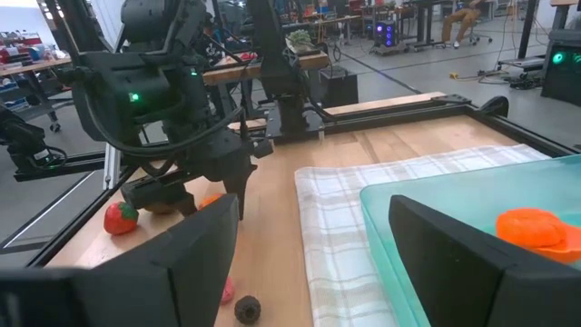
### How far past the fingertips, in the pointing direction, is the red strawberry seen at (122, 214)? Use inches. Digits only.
10

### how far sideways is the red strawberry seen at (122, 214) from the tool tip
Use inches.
10 left

